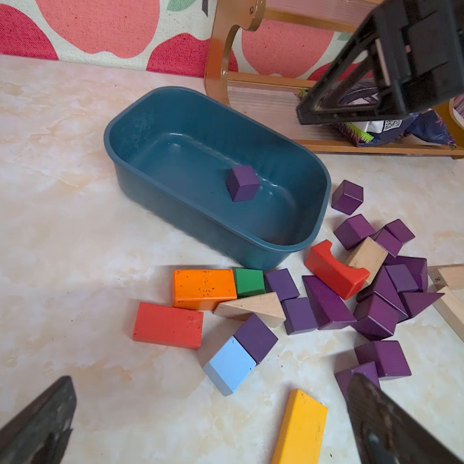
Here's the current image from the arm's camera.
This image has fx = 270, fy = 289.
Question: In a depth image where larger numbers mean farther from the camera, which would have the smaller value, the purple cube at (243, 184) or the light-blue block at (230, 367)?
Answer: the light-blue block

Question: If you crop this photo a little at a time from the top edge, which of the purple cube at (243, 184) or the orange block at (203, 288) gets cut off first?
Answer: the purple cube

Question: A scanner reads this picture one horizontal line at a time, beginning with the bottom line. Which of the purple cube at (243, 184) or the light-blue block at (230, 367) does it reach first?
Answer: the light-blue block

